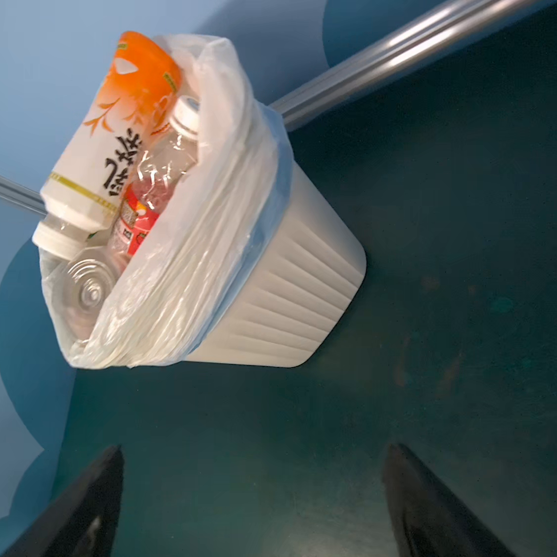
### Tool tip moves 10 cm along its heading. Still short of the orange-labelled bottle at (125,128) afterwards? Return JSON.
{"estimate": true}

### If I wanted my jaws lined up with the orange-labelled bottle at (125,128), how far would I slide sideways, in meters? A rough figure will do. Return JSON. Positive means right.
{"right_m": -0.10}

